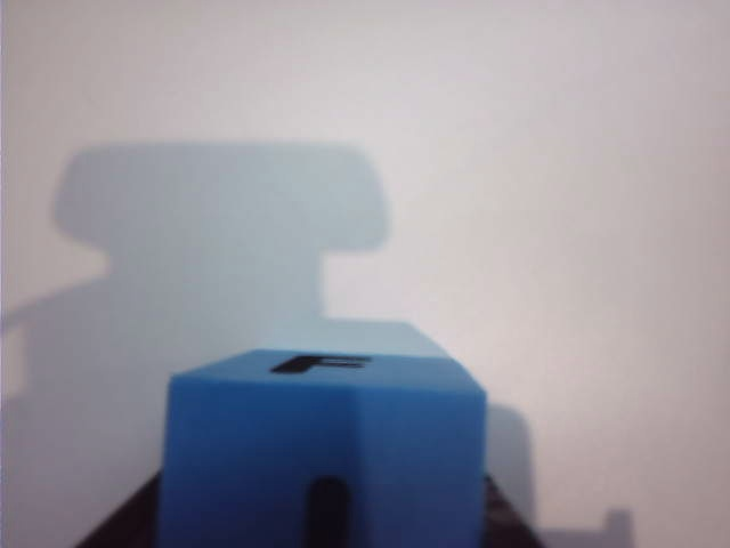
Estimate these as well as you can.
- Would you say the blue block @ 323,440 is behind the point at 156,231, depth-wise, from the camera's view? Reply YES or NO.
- NO
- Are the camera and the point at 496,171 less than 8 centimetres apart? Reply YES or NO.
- NO
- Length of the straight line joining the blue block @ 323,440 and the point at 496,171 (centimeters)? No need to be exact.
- 8 centimetres
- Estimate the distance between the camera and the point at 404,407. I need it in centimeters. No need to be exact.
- 8 centimetres
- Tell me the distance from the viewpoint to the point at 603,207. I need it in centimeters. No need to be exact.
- 13 centimetres
